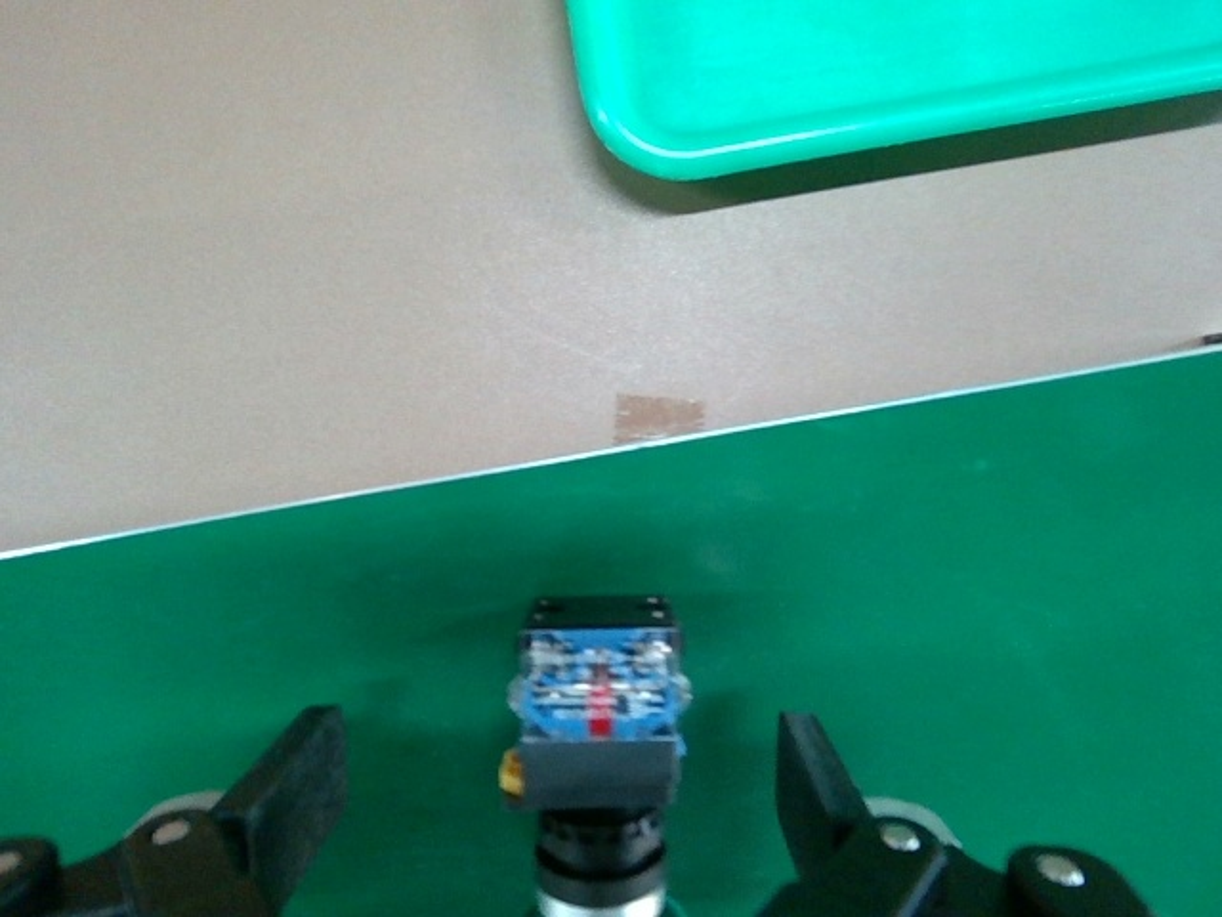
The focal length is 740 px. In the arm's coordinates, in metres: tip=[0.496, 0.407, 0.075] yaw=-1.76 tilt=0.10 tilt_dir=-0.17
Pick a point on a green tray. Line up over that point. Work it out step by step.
Green tray: pixel (697, 86)
Where the gripper would land: (567, 731)
Offset right in the picture: about 0.040 m
Offset up in the picture: about 0.180 m
Picture right, in the arm's axes = (cos(yaw), sin(yaw)) = (cos(-1.76), sin(-1.76)) = (-0.188, -0.982)
Picture up, in the arm's axes = (-sin(yaw), cos(yaw)) = (0.982, -0.188)
Move = offset right * picture right + offset up * picture up = 0.040 * (-0.188, -0.982) + 0.180 * (0.982, -0.188) = (0.169, -0.073) m
New position = tip + move = (0.496, 0.407) + (0.169, -0.073) = (0.665, 0.334) m
Length of the move = sqrt(0.169^2 + (-0.073)^2) = 0.184 m
Lined up already (within 0.02 m)? 0.184 >= 0.02, so no
